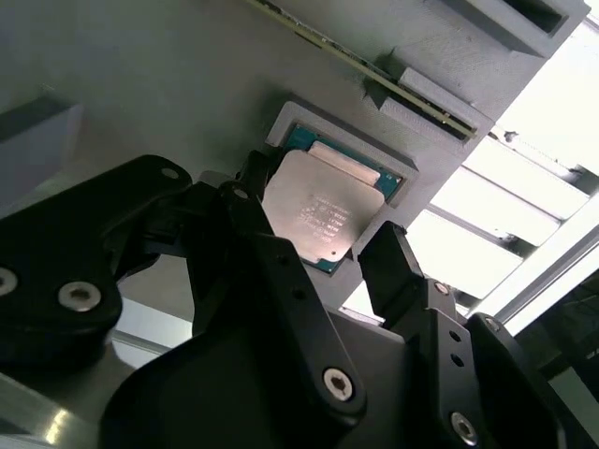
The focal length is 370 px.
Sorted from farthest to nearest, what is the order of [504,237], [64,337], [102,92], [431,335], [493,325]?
[504,237] → [102,92] → [493,325] → [431,335] → [64,337]

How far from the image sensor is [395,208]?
0.482 ft

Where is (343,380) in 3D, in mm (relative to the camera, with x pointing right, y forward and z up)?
(8, 63, -27)

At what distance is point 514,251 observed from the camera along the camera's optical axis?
184 mm

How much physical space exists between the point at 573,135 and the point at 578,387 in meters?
1.70

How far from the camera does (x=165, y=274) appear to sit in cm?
18.4

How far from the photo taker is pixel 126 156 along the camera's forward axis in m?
0.15

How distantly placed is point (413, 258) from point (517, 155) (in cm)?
7.0

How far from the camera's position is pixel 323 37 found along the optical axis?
0.389 ft

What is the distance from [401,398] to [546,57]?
0.10 metres

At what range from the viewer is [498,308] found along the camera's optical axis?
0.20m

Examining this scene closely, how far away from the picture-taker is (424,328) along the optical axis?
0.09 meters

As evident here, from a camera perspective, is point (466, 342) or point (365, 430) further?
point (466, 342)

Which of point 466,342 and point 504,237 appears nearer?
point 466,342

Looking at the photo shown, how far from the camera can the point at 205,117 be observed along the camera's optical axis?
14.2 cm

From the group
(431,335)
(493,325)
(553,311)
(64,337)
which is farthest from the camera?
(553,311)

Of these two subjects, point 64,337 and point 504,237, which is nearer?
point 64,337

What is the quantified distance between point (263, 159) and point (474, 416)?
0.341 feet

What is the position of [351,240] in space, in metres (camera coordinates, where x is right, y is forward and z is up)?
(0.022, 0.152, -0.007)

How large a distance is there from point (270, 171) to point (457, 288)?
12.2cm

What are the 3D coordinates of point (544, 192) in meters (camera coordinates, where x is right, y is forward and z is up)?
(0.110, 0.164, 0.014)

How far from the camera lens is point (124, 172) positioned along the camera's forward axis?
9.4 cm
